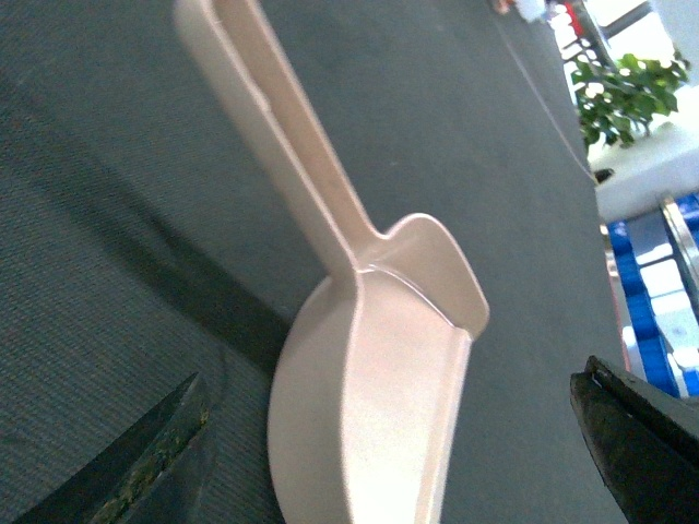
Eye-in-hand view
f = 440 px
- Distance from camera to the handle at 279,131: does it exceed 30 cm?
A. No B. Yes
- A. No
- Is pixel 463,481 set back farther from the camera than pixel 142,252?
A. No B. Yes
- B. Yes
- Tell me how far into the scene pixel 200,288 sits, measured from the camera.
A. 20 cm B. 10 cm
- A. 20 cm
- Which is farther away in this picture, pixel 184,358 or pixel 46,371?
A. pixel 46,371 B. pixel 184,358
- B. pixel 184,358
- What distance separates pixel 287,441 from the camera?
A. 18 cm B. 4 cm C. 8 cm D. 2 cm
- A. 18 cm
